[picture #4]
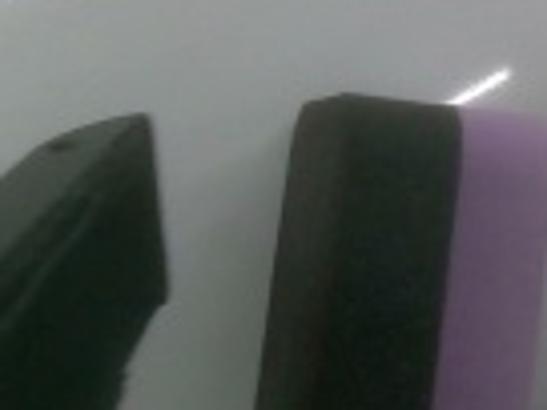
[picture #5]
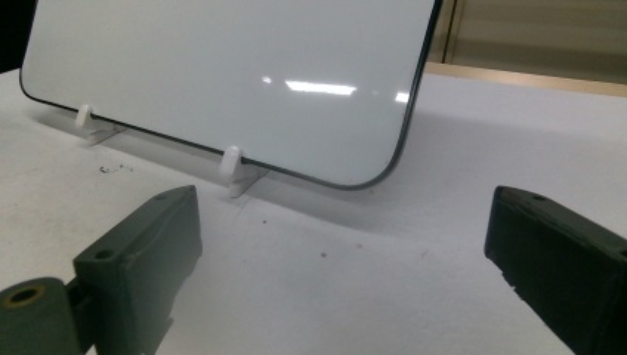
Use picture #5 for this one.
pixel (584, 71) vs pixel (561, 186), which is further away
Pixel (584, 71)
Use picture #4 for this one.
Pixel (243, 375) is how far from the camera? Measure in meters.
0.151m
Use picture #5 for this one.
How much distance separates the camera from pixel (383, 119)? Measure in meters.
0.180m
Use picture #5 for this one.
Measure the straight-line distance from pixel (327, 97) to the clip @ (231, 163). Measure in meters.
0.075m
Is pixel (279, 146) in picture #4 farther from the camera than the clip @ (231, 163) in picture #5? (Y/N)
N
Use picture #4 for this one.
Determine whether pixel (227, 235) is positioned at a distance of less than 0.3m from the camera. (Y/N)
Y
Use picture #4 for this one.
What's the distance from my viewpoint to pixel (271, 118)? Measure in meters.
0.149m
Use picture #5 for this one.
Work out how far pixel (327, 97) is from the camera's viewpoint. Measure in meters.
0.193m
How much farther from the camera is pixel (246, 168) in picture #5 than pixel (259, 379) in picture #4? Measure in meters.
0.072m
